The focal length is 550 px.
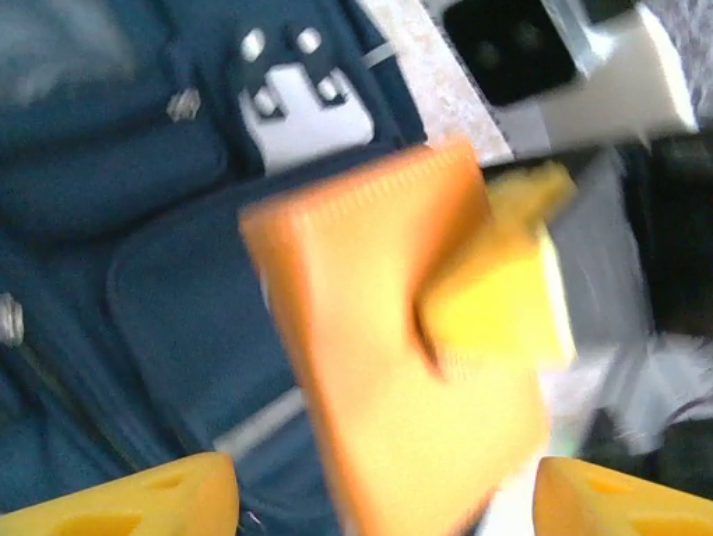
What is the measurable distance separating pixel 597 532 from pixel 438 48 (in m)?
0.638

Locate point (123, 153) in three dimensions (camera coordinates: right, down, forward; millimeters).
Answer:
(-107, -53, 258)

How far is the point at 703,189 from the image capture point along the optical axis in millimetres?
157

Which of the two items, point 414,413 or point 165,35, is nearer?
point 414,413

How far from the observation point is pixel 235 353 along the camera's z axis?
25.9 cm

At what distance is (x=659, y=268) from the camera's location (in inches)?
6.51

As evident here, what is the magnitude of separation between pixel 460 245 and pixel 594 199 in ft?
0.123

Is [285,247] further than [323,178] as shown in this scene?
No

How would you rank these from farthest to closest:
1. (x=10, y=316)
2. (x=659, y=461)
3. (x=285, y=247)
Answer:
(x=659, y=461), (x=10, y=316), (x=285, y=247)

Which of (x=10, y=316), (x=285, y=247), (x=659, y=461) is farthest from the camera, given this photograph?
(x=659, y=461)

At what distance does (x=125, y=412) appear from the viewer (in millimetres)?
229

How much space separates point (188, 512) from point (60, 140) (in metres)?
0.215

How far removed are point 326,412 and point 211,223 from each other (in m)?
0.164

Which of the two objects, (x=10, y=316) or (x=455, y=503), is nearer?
(x=455, y=503)

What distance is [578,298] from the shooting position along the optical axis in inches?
5.53

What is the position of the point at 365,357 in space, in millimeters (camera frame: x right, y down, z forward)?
(2, 22, 136)

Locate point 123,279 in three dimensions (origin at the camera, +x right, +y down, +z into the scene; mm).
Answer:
(-98, 5, 237)

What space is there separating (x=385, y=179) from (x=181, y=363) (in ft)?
0.495

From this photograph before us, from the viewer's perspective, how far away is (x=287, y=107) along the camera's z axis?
344 mm

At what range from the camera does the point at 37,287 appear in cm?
21.8

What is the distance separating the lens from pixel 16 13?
0.832 feet

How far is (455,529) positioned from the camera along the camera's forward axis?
0.506 feet

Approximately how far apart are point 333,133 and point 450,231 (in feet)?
0.765
